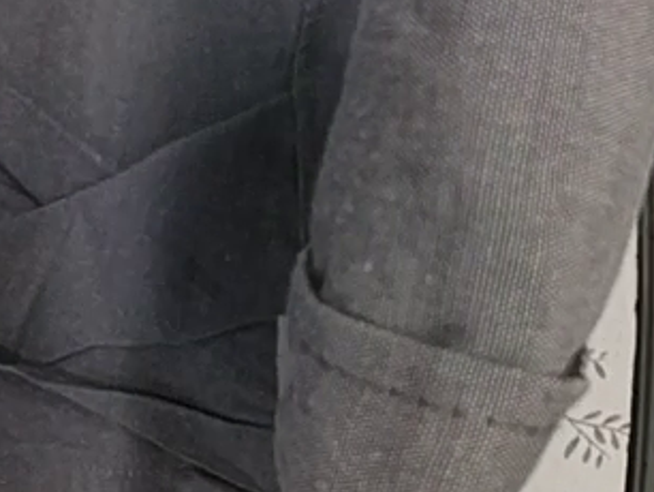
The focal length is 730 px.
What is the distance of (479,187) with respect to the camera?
7.1 cm

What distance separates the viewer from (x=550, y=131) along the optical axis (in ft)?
0.23

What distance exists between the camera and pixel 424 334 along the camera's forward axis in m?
0.07

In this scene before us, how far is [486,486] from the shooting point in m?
0.07

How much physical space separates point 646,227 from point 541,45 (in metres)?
0.18

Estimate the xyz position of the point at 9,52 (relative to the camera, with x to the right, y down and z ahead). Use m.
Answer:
(-0.114, -0.067, 0.238)

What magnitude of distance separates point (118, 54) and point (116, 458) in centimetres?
13.7

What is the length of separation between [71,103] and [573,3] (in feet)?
0.67

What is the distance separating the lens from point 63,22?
0.24m

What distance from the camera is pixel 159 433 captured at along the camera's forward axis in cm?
22.7

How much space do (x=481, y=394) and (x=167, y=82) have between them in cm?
18.8

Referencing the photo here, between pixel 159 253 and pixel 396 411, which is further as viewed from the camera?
pixel 159 253

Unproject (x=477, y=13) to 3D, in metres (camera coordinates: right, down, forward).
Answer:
(0.015, -0.024, 0.071)

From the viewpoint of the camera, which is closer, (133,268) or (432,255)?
(432,255)

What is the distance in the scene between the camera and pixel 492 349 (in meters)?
0.07

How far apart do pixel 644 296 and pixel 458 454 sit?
0.18m

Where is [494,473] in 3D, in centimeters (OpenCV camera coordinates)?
(1.7, 2.4, 7.1)

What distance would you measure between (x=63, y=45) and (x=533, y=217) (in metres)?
0.21

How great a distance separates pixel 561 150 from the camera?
7.1 centimetres

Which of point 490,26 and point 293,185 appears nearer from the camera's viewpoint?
point 490,26

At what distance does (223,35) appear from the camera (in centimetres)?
22.9
